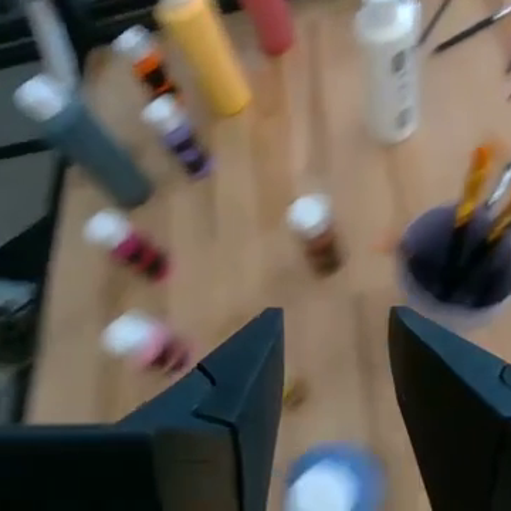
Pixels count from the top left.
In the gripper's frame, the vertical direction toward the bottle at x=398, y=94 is up.
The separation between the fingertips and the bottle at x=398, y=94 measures 0.349 meters.
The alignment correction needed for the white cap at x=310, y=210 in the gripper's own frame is 0.004 meters left and 0.038 meters down.
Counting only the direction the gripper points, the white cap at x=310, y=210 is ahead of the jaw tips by 0.241 meters.
